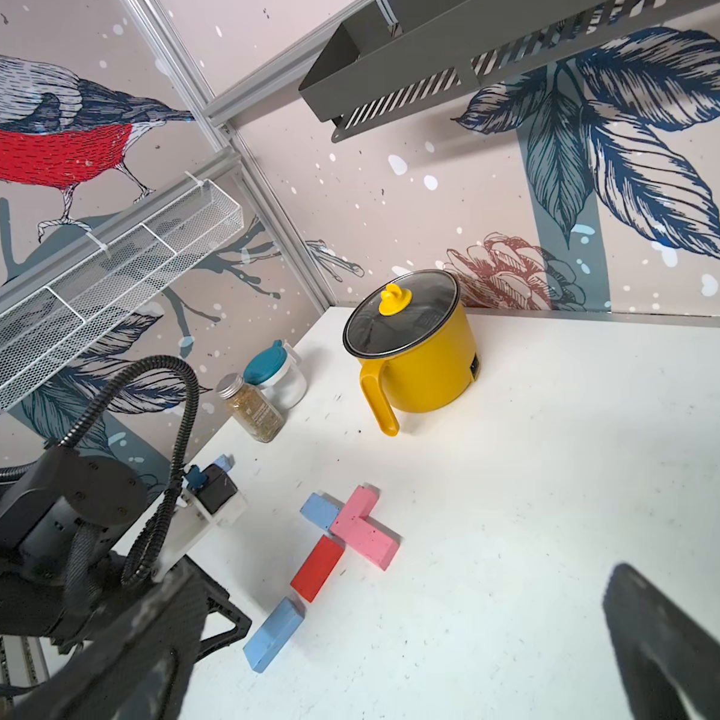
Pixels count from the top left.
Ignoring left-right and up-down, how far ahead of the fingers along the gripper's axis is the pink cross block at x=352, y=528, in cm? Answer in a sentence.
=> To be level with the pink cross block at x=352, y=528, the gripper must still advance 27.5 cm.
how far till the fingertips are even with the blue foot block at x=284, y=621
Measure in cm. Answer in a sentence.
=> In the pointing direction, the distance still to close between the jaws and the blue foot block at x=284, y=621 is 20.2 cm.
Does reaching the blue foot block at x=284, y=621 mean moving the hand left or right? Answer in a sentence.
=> For alignment with the blue foot block at x=284, y=621, the direction of travel is left.
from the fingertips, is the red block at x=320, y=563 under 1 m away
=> yes
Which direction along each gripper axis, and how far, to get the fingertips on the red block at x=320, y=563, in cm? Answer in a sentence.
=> In the end effector's own frame, reaching the red block at x=320, y=563 takes a move of 9.7 cm to the left, 31.5 cm down and 24.9 cm forward.
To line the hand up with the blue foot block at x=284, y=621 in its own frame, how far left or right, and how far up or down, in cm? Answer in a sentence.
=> The sideways and vertical offset from the gripper's axis to the blue foot block at x=284, y=621 is 12.8 cm to the left and 33.7 cm down.
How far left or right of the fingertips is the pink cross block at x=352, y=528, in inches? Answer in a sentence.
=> Lining my fingers up with the pink cross block at x=352, y=528 takes a sideways move of 2.4 in to the left.
